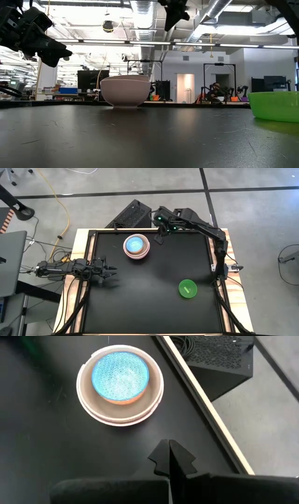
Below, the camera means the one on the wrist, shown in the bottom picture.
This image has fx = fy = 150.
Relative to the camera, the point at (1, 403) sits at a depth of 0.41 m.
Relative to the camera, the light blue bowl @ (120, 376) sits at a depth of 0.32 m.
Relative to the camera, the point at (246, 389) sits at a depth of 1.39 m.
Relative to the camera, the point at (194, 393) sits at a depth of 0.44 m.
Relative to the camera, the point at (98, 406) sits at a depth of 0.32 m.
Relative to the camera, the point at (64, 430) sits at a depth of 0.40 m.
